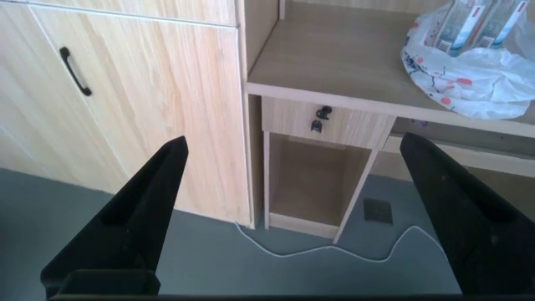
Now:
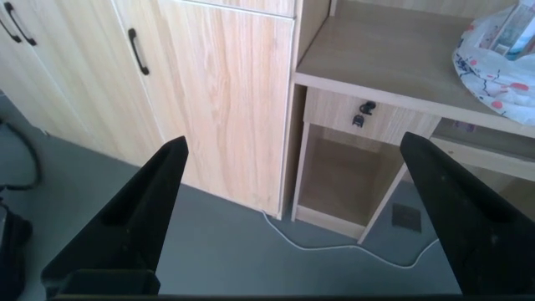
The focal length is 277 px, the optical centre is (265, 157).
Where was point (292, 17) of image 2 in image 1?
[235, 26]
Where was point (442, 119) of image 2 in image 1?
[397, 118]
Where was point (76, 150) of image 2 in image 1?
[25, 180]
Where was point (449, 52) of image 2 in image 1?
[397, 50]
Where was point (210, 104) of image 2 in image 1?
[163, 121]
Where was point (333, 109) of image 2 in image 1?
[290, 117]
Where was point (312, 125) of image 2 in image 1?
[272, 134]
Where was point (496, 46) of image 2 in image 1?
[440, 42]
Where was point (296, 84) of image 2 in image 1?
[249, 95]
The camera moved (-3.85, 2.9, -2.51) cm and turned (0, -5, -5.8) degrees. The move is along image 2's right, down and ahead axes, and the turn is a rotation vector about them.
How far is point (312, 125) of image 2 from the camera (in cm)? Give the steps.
Same point in image 1: (272, 134)
Lens distortion: small
With the camera's turn undone = (272, 134) rotated by (0, 5, 5.8) degrees = (299, 136)
Shift in x = 299 − 312 = -13 px
Pixels from centre = 299 − 265 = 34 px
Depth = (focal length × move right − pixels from centre × move ahead) ÷ shift = (277 × (-3.85) − 34 × (-2.51)) ÷ (-13) = (-1066.45 − (-85.34)) ÷ (-13) = -981.11 ÷ (-13) = 75.5 cm
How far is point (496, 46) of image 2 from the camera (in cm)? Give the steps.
Same point in image 1: (440, 42)
Lens distortion: small
With the camera's turn undone = (440, 42) rotated by (0, 5, 5.8) degrees = (488, 55)
Shift in y = 55 − 46 = 9 px, too small to triangulate
Depth ≈ 54.7 cm
